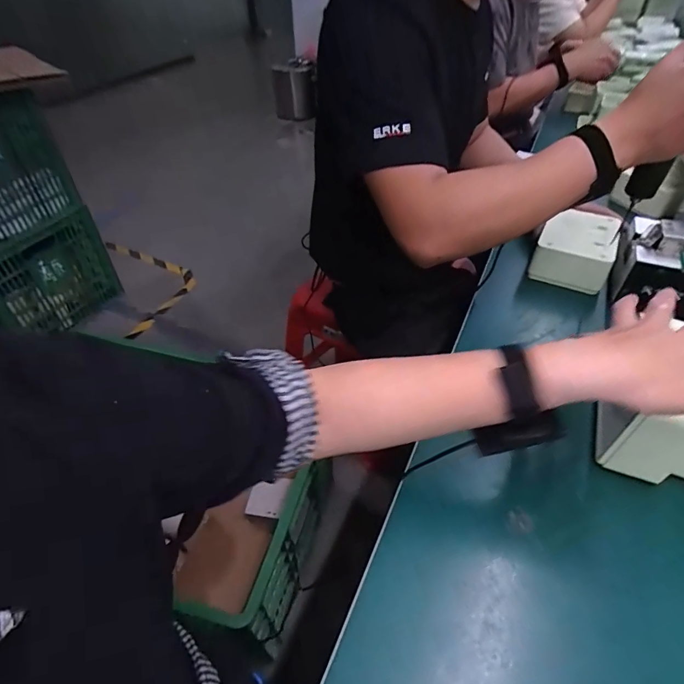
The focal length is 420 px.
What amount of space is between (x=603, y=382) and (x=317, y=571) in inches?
36.84

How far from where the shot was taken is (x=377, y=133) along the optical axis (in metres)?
0.494

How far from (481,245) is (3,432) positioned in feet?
1.533

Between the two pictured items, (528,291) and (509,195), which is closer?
(509,195)

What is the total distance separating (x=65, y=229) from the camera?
4.901ft

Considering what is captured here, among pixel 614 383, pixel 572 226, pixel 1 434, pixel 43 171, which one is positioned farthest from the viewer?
pixel 43 171

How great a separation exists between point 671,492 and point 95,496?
48.6 cm

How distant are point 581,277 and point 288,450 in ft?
1.709

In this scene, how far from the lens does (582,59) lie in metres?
1.091

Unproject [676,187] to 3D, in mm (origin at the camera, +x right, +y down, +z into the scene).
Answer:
(584, -270, 728)

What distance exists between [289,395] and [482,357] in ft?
0.499

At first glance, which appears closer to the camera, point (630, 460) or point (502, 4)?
point (630, 460)

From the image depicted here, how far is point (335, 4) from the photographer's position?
0.580 meters

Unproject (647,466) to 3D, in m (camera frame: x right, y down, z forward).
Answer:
(0.286, 0.117, 0.391)

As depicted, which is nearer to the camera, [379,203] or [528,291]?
[379,203]

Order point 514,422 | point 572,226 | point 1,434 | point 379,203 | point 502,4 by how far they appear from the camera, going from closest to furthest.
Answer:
point 1,434
point 514,422
point 379,203
point 572,226
point 502,4

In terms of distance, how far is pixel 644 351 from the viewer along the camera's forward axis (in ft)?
0.977

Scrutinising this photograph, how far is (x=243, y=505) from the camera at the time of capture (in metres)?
0.949

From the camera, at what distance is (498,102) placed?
1.125m

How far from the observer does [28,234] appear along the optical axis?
1.377m

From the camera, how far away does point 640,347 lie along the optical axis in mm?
301

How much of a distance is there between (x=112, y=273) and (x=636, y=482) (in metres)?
1.910

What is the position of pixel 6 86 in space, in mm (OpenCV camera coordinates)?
(-921, -703, 1146)
